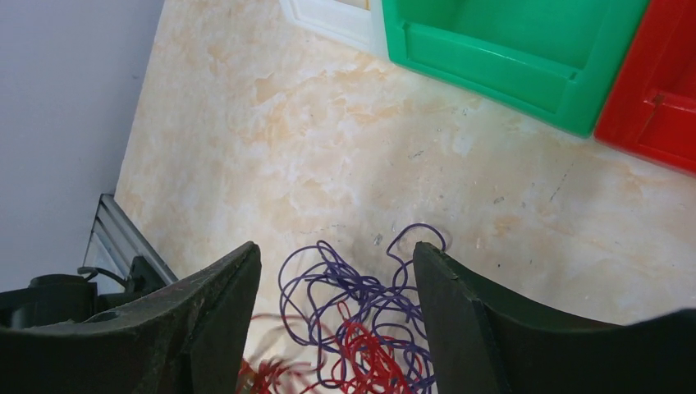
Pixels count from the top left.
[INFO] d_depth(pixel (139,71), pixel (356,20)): 363 millimeters
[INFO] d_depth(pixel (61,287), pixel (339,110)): 57 millimeters
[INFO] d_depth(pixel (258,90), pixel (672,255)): 206 millimeters
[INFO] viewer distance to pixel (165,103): 498 millimeters
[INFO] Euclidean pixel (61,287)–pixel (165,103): 272 millimeters
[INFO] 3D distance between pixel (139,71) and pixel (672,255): 699 millimeters
